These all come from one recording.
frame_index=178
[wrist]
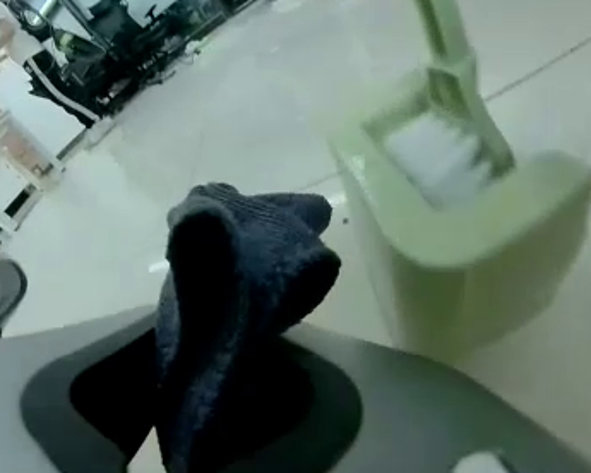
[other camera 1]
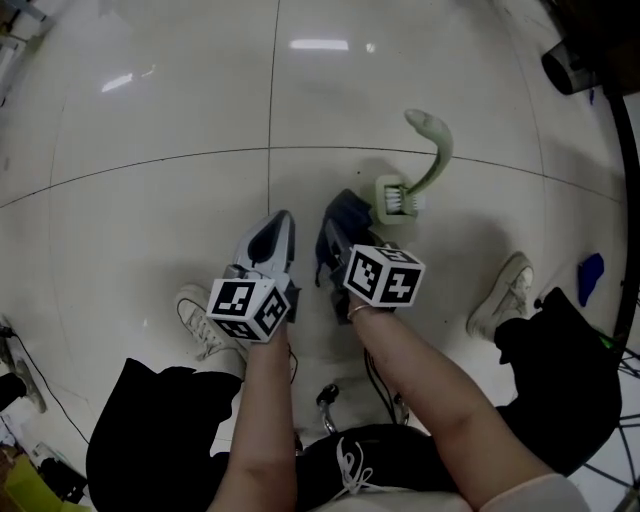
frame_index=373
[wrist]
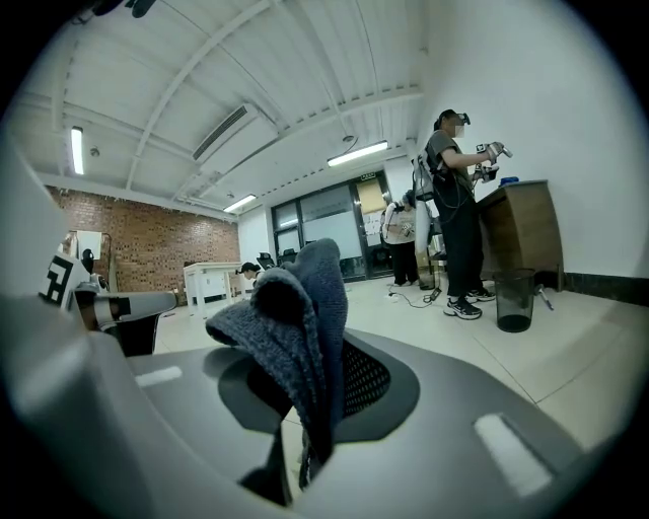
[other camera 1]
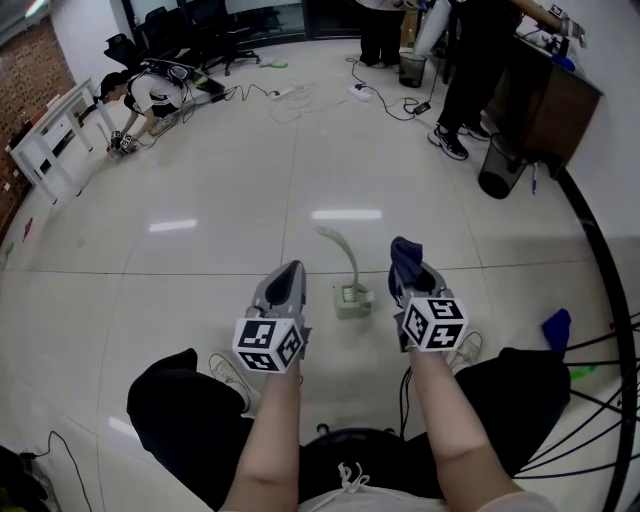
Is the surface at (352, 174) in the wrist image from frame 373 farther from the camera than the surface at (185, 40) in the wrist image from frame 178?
Yes.

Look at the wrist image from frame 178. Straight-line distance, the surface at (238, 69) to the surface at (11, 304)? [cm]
About 79.2 centimetres.

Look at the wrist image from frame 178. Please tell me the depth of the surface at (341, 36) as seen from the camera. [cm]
About 45.4 centimetres.

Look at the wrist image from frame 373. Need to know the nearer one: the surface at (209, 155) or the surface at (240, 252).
The surface at (209, 155).

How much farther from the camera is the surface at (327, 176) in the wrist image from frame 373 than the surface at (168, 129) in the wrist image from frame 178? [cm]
309.8 centimetres.

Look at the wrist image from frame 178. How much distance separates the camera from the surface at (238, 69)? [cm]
About 65.9 centimetres.

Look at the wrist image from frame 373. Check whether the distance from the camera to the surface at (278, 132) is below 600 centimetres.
Yes.

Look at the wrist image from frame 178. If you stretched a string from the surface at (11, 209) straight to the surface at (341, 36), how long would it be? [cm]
About 411.2 centimetres.

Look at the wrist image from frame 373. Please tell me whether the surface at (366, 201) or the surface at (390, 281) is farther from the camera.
The surface at (366, 201).

